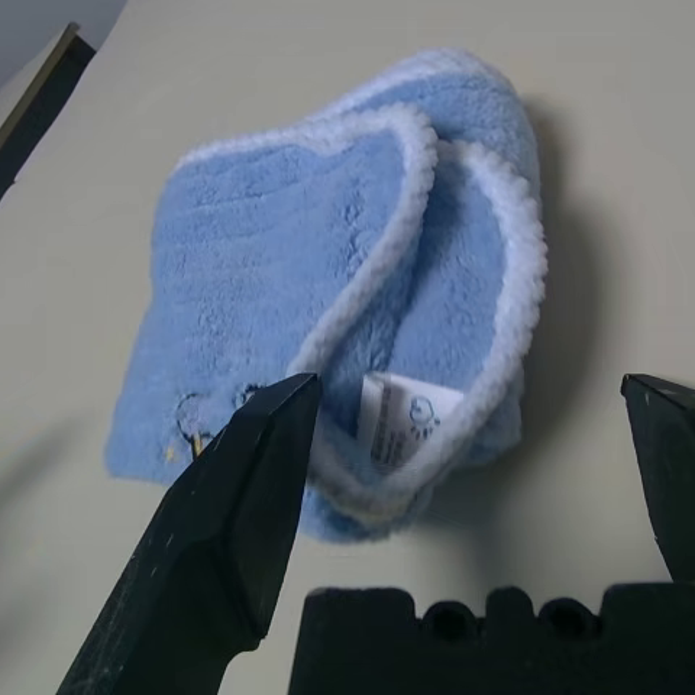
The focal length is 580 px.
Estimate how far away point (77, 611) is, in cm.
21.7
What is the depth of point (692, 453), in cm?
9.3
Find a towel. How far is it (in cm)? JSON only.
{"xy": [361, 246], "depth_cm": 14.6}
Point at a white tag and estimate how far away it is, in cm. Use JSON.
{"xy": [403, 411], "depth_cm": 13.3}
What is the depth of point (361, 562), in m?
0.153
